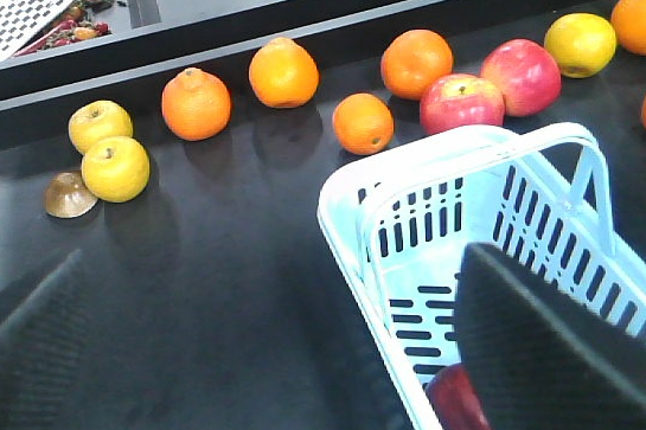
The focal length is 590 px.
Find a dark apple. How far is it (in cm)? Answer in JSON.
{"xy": [460, 98], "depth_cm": 66.1}
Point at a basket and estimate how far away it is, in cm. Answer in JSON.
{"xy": [419, 223], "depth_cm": 58.5}
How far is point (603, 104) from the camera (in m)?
0.728
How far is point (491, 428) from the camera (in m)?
0.096
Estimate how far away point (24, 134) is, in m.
0.836
